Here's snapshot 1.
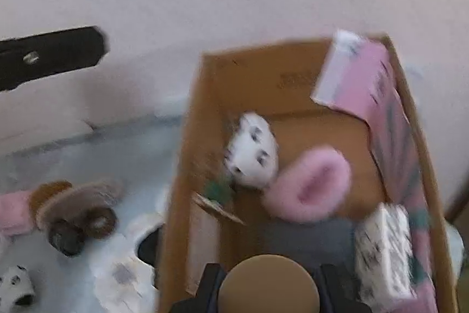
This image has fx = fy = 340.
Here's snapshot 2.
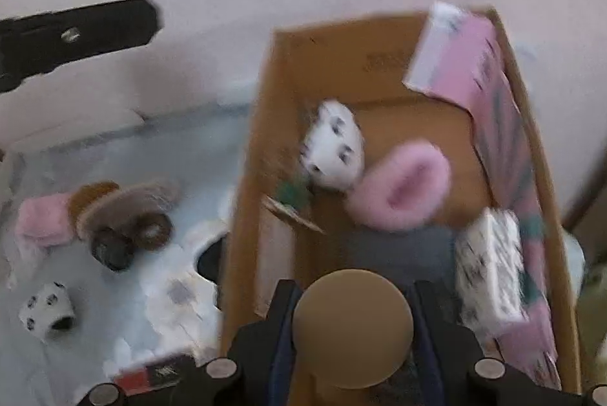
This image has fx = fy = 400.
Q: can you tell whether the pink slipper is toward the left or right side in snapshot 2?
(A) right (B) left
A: A
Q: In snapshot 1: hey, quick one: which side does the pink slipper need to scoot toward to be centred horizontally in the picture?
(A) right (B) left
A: B
